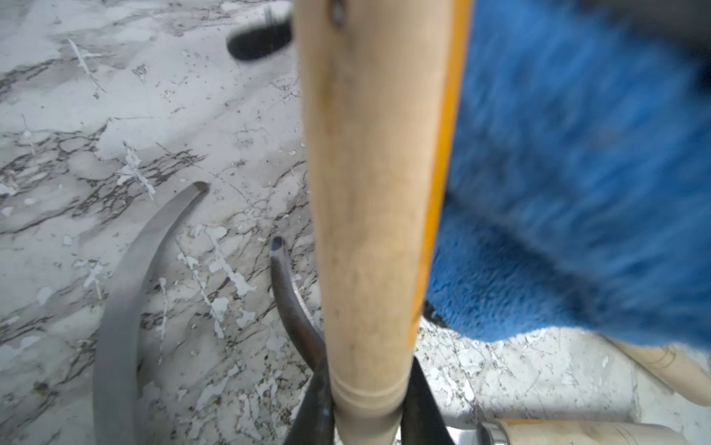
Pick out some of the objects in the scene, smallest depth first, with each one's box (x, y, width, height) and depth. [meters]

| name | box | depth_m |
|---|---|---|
| curved metal tool | [93, 182, 116, 263] | 0.111 |
| curved metal tool | [270, 236, 56, 134] | 0.133 |

